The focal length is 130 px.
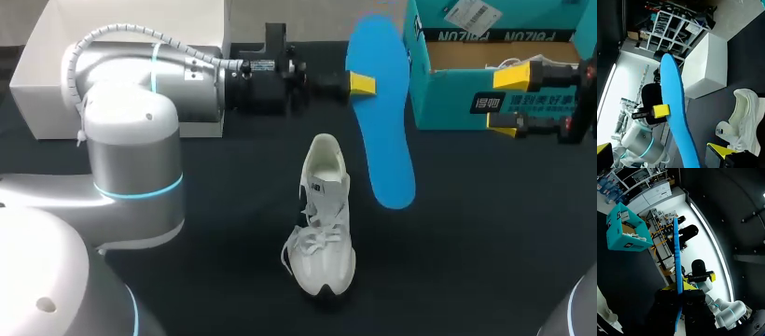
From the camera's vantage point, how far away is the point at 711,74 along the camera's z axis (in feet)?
2.07

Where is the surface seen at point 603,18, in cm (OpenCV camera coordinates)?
(-246.9, -230.3, 343.3)

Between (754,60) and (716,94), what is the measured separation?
0.30 m

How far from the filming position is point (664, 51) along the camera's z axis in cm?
519.4

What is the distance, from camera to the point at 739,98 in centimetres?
42.0

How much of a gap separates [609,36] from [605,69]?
133.2 cm

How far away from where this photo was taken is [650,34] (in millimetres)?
4095

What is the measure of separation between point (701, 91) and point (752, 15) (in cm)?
181.0

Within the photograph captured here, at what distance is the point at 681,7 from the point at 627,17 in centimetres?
233.6

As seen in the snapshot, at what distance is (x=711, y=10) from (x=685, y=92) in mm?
3384

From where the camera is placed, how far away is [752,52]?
525 mm

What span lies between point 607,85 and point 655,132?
3583 millimetres

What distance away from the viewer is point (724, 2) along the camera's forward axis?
275.8cm

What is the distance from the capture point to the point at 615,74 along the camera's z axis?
15.468 feet

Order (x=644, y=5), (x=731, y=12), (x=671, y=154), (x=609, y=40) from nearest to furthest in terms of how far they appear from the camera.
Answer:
1. (x=671, y=154)
2. (x=731, y=12)
3. (x=644, y=5)
4. (x=609, y=40)

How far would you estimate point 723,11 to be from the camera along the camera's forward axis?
2.74 m

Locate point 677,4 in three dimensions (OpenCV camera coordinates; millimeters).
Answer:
(2, -2152, 3067)

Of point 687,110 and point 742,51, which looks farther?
point 687,110

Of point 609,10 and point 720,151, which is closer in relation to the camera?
point 720,151

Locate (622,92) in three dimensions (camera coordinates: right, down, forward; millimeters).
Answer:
(-2221, 279, 4577)

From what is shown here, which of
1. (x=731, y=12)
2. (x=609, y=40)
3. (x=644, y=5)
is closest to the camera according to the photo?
(x=731, y=12)

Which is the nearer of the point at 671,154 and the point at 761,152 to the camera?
the point at 761,152

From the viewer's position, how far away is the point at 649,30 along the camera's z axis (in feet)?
12.89
